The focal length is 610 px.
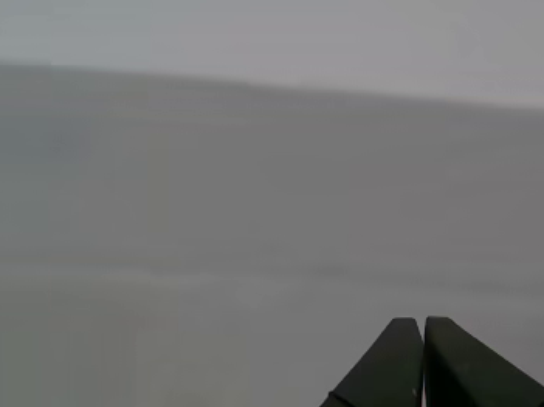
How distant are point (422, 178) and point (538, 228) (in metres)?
0.099

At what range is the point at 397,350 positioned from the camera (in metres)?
0.087

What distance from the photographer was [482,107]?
547 millimetres

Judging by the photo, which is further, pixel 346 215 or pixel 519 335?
pixel 346 215

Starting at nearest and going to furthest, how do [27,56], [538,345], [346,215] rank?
[538,345] < [346,215] < [27,56]

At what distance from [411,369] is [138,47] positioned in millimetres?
504

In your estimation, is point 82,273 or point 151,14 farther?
point 151,14

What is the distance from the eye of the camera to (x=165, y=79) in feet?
1.859

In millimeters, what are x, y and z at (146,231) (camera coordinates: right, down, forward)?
(-89, 21, 456)

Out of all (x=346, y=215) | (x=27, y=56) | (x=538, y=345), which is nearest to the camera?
(x=538, y=345)

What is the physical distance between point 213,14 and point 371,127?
15.8cm

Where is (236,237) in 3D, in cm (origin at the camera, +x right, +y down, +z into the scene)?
(-2.4, 2.5, 44.7)

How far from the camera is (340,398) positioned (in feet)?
0.230

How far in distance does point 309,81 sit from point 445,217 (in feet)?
0.620

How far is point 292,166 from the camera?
49.8 centimetres

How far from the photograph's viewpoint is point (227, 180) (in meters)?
0.489

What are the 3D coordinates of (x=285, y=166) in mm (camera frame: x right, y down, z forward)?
(12, -29, 498)

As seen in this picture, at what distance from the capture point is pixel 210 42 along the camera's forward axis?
20.96 inches

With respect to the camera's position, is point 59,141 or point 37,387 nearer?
point 37,387

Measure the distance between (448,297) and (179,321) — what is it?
0.178m

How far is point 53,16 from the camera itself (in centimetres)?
52.9

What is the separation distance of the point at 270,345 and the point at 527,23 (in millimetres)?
339

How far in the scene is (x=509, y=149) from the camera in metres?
0.504
